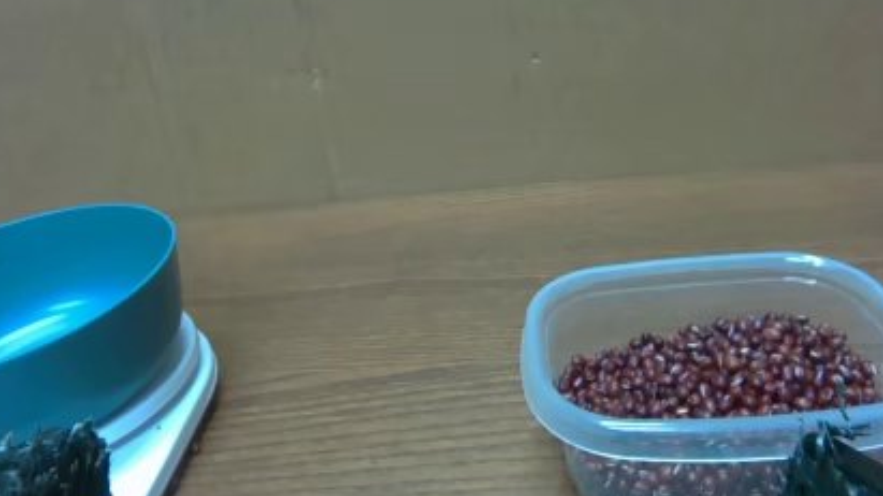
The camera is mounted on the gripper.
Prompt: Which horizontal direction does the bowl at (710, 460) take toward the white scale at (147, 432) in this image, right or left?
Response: left

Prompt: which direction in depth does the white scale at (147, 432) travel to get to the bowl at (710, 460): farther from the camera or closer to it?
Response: closer

